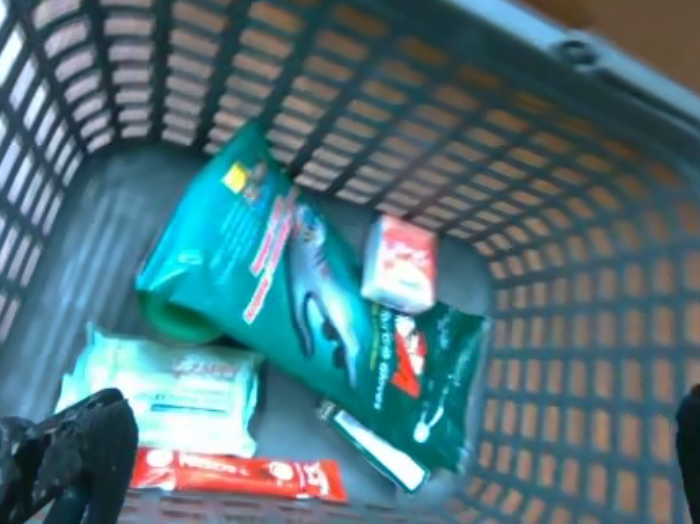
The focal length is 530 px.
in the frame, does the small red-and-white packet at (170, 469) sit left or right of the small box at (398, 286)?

Left.

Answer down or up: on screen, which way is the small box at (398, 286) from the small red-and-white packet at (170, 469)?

Up.

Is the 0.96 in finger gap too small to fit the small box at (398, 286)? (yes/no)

Yes.

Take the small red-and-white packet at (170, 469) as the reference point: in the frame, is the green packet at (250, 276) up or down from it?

Up.

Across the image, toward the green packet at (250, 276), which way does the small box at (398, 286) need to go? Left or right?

Left.

